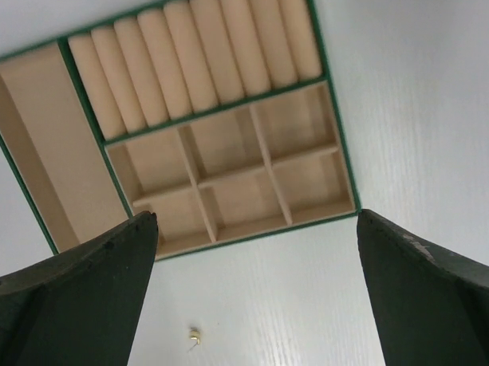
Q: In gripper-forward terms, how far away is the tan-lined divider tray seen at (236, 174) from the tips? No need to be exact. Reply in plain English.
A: Roughly 0.06 m ahead of the tips.
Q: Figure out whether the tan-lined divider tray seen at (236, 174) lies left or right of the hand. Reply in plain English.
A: Left, that's it.
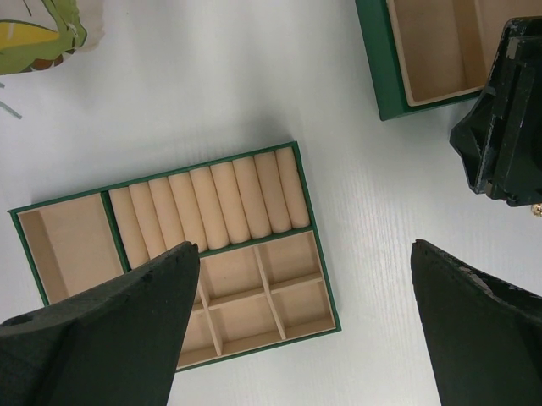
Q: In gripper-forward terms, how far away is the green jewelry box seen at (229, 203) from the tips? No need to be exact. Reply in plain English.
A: Roughly 0.10 m ahead of the tips.
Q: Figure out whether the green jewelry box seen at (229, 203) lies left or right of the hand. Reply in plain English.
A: Left, that's it.
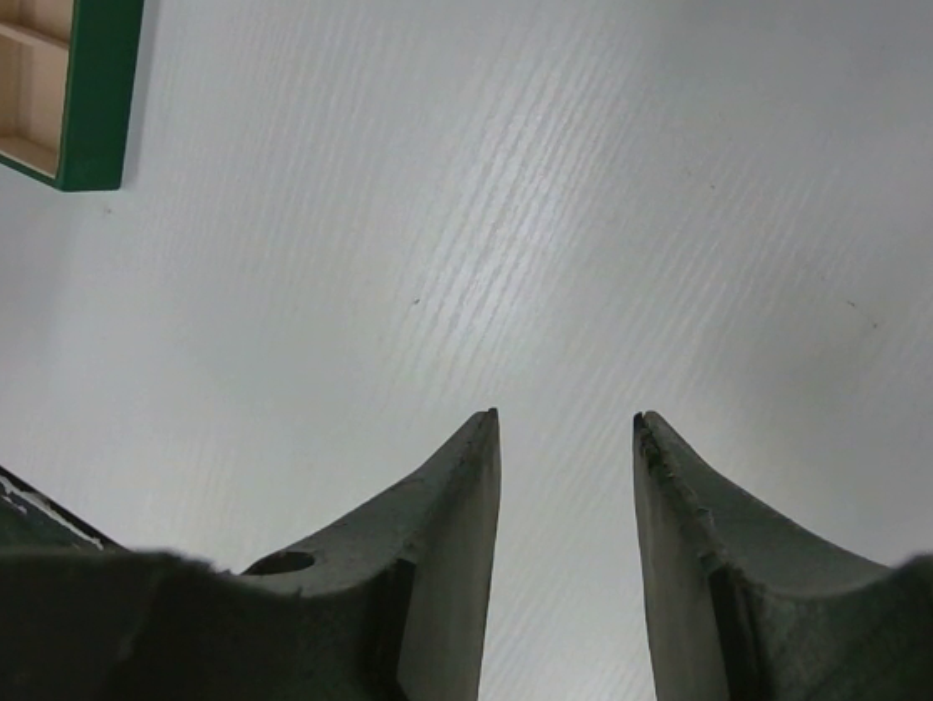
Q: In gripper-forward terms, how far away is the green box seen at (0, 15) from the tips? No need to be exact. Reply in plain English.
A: Roughly 0.17 m ahead of the tips.
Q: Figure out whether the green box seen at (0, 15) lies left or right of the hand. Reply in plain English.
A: Left, that's it.
